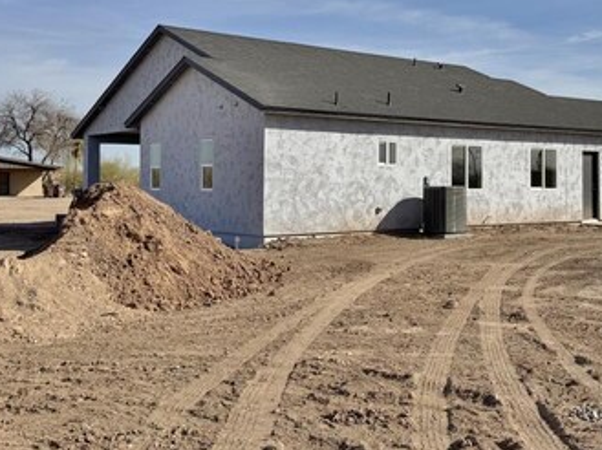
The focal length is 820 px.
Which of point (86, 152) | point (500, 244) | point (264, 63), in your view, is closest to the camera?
point (500, 244)

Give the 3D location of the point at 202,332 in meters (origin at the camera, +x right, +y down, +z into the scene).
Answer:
(-1.10, 1.20, 9.62)

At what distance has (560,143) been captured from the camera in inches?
979

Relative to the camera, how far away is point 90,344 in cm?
909

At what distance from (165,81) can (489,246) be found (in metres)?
9.80

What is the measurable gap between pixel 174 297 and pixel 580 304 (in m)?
5.55

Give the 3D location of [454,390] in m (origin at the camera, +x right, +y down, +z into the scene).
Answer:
(1.24, 1.33, 6.66)

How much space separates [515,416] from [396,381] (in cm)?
132

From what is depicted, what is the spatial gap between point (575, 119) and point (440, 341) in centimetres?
1921

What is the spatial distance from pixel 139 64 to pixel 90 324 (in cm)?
1755

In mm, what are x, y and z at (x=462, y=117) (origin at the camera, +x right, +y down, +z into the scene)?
(4411, -2928, 22139)

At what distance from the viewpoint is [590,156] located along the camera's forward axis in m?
25.8

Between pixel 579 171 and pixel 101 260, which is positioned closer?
pixel 101 260

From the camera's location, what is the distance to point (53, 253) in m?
11.6

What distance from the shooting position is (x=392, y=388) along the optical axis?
6.77m

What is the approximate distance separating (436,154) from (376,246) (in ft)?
13.9

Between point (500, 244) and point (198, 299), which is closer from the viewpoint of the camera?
point (198, 299)

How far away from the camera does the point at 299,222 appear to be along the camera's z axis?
64.6ft

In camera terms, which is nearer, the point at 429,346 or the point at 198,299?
the point at 429,346

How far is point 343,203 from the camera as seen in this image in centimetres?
2037

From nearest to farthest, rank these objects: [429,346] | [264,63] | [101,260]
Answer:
[429,346], [101,260], [264,63]

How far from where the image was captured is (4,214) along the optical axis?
1418 inches

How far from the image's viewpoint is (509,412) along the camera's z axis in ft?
19.7
